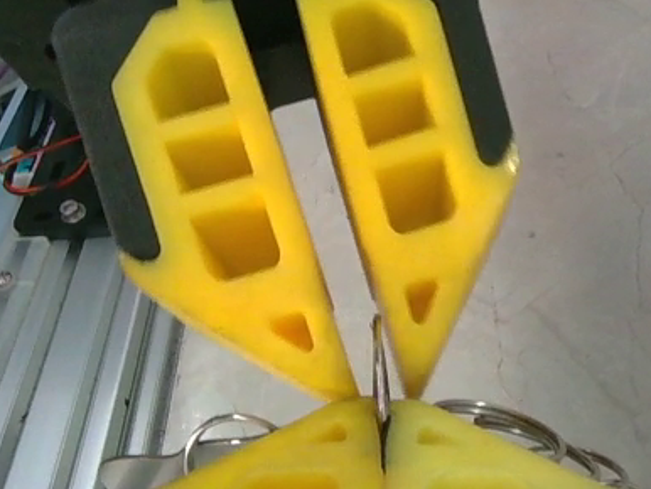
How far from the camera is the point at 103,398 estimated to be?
1.039 feet

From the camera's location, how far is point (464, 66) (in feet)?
0.311

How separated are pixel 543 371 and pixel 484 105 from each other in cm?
22.3

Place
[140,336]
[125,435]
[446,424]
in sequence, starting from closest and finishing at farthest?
[446,424], [125,435], [140,336]

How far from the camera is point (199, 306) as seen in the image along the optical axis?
3.73 inches

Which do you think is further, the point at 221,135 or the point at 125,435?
the point at 125,435

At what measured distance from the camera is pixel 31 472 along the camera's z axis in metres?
0.300

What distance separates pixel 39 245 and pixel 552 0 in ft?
1.217

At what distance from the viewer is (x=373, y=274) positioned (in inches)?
3.73

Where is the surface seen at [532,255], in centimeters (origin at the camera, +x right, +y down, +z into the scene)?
(10.4, 0.5, 32.7)

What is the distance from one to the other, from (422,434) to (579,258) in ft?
0.869

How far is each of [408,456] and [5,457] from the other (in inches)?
11.16

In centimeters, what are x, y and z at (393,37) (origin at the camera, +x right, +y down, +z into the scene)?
(1.0, -3.1, 9.8)

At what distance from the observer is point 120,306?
0.347 m

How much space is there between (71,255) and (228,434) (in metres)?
0.146

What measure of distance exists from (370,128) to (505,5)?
408mm

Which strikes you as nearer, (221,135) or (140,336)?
(221,135)

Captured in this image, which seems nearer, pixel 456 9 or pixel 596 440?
pixel 456 9

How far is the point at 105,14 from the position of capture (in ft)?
0.324

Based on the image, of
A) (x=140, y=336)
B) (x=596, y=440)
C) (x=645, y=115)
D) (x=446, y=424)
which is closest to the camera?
(x=446, y=424)

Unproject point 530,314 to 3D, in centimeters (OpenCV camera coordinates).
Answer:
(9.6, 3.3, 30.8)

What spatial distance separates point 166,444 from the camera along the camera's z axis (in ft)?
0.982

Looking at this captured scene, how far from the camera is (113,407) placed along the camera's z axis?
1.027 ft
